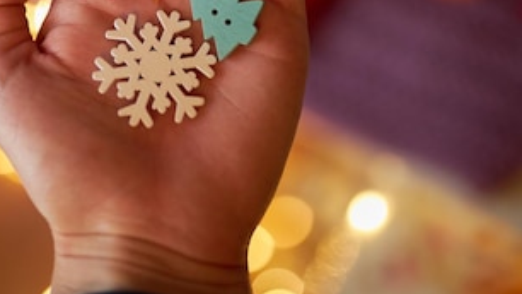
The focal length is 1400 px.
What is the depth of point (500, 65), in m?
0.59
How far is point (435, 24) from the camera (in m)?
0.60
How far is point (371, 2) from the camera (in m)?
0.60
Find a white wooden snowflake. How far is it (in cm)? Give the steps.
Position in the image: (154, 69)
Edges: (106, 36), (205, 99)
Span in the image = sqrt((205 - 106)^2 + (99 - 36)^2) = 117 px
True span ≈ 3.7 cm
Distance from the camera = focal length * true span / span in the image = 1400 * 3.7 / 117 = 44.3 cm
